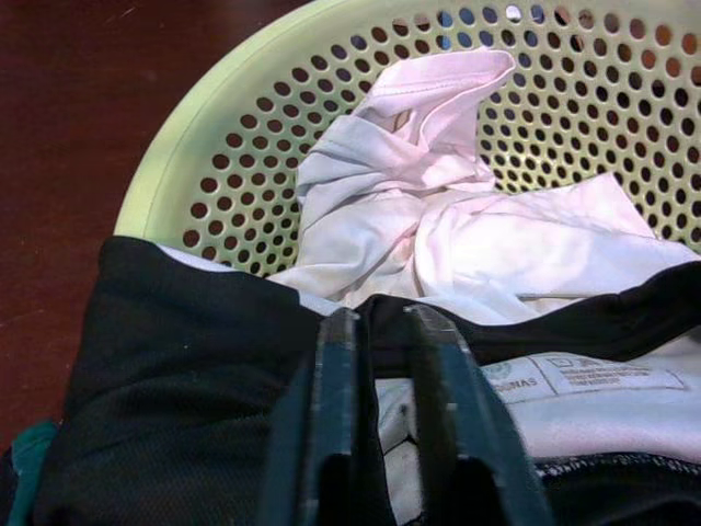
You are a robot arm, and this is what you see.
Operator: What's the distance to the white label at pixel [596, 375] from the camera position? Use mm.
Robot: Its depth is about 123 mm.
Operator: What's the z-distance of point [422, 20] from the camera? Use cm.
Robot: Maybe 21.6 cm.
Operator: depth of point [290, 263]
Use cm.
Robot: Somewhere near 22.1 cm.
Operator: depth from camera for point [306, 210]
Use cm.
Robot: I'd say 20.9 cm.
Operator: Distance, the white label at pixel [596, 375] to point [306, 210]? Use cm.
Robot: approx 13.6 cm
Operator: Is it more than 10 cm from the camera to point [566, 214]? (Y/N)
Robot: Y
